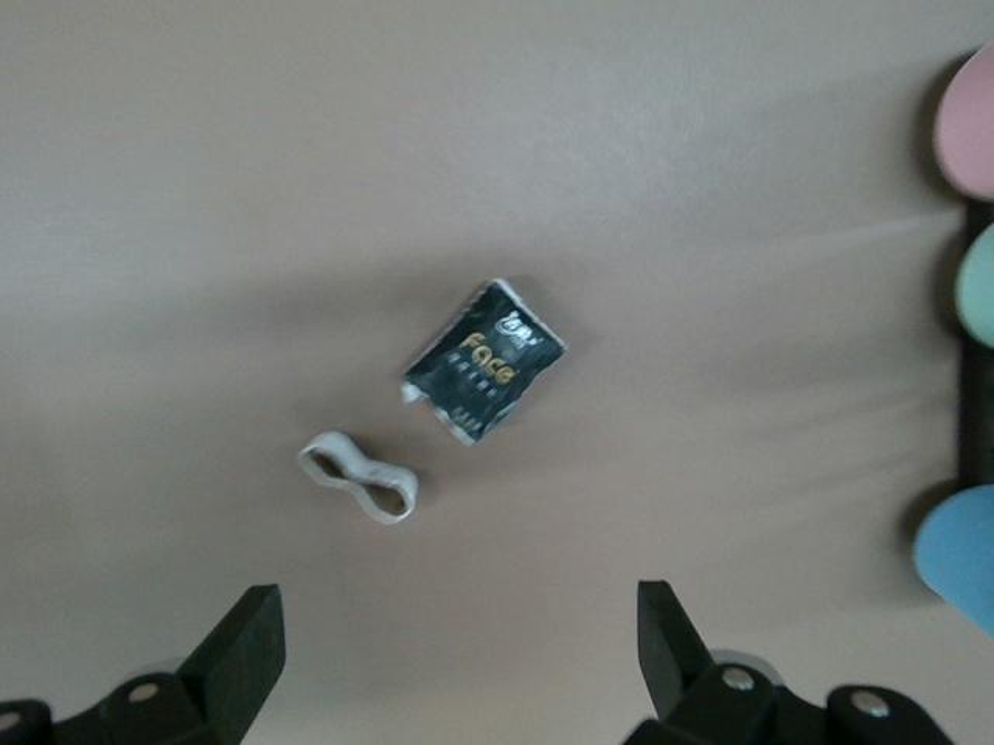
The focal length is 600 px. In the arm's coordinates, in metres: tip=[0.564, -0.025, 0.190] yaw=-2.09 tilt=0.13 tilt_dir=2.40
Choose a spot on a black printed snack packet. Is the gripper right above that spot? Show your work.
Black printed snack packet: at (474, 373)
Spot straight below the gripper: (486, 408)
Error right in the picture: about -0.007 m
Error up in the picture: about 0.020 m
Picture right, in the arm's axes = (cos(yaw), sin(yaw)) = (cos(-2.09), sin(-2.09)) = (-0.496, -0.868)
Picture up, in the arm's axes = (-sin(yaw), cos(yaw)) = (0.868, -0.496)
Move = error right * picture right + error up * picture up = -0.007 * (-0.496, -0.868) + 0.020 * (0.868, -0.496) = (0.021, -0.004) m
Target = tip + move = (0.564, -0.025) + (0.021, -0.004) = (0.585, -0.029) m
Distance to move = sqrt(0.021^2 + (-0.004)^2) = 0.021 m
Lined up (within 0.02 m)? 0.021 >= 0.02, so no
